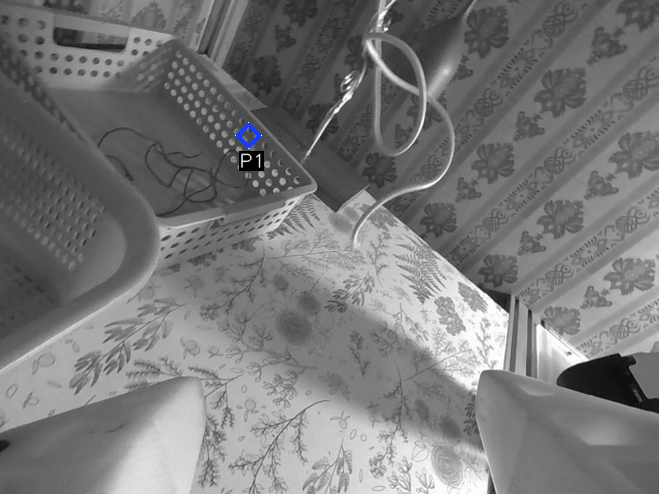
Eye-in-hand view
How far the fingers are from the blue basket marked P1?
About 17.2 inches straight-line.
